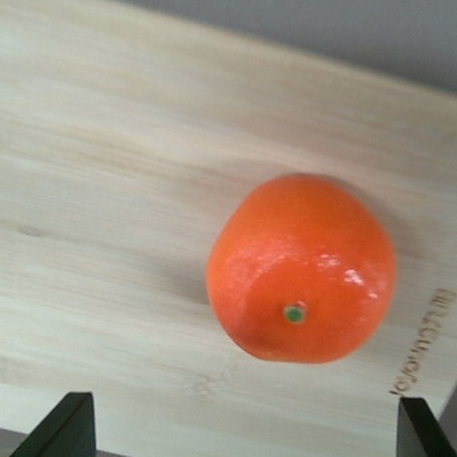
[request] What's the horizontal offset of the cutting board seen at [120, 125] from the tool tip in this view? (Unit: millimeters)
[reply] 57 mm to the left
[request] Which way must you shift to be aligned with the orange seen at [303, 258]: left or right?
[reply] right
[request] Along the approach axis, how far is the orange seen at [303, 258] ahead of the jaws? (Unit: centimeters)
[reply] ~2.4 cm
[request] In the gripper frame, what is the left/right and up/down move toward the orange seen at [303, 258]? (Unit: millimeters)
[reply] 19 mm to the right / 50 mm up
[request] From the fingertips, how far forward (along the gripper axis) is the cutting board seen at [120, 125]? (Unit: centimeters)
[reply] ~6.1 cm
